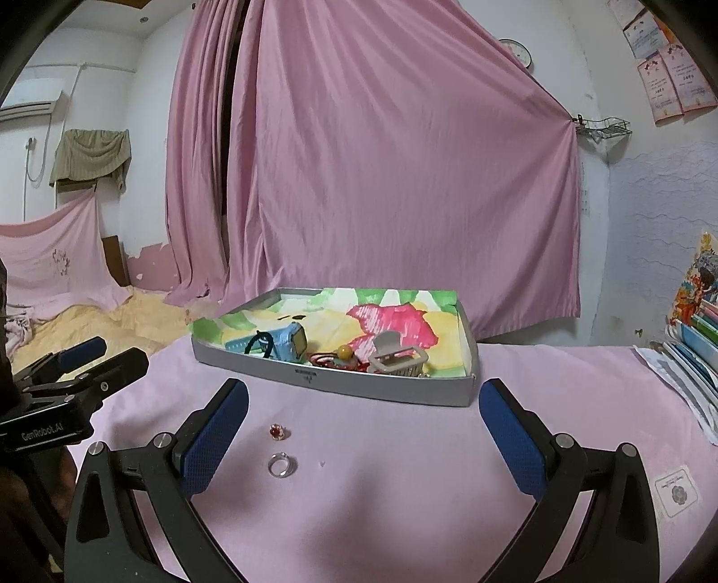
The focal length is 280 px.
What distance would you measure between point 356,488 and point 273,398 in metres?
0.134

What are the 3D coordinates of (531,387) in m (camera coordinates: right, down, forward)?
(0.189, 0.094, 0.254)

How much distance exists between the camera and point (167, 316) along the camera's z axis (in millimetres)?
1303

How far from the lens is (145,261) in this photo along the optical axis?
1.731 metres

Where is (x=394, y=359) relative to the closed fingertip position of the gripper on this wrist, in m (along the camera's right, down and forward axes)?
(0.034, 0.024, 0.157)

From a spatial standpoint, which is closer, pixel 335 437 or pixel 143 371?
pixel 143 371

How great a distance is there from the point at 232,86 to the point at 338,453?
1.764 metres

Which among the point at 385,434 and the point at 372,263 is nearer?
the point at 385,434

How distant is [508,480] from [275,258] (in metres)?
1.066

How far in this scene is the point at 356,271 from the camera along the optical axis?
1.090 meters

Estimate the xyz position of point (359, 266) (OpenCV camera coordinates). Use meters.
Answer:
(-0.004, -0.144, 1.085)

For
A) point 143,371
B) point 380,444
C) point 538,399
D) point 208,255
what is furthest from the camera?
point 208,255

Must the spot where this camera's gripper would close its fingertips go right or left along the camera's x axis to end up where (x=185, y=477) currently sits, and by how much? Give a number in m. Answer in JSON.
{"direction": "left", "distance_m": 0.050}

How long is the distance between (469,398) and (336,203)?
0.969 meters

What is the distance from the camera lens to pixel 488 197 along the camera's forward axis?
93.0 cm

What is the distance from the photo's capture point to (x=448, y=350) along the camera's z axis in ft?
1.120

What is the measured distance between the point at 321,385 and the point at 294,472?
4.04 inches

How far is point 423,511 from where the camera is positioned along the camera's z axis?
141 millimetres

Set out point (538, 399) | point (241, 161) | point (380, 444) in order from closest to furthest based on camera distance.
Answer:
point (380, 444) → point (538, 399) → point (241, 161)

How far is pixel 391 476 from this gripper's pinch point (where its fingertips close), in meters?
0.103

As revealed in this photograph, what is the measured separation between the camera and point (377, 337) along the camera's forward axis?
0.953 feet

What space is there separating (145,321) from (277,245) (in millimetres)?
997

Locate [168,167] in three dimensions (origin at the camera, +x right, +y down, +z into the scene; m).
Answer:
(-1.257, -0.882, 1.320)

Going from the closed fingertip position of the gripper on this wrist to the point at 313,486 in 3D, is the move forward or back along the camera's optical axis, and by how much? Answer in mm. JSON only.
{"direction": "forward", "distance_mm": 33}

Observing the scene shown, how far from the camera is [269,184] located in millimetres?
1040

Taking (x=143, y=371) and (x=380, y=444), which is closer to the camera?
(x=143, y=371)

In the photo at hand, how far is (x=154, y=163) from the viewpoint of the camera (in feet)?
4.617
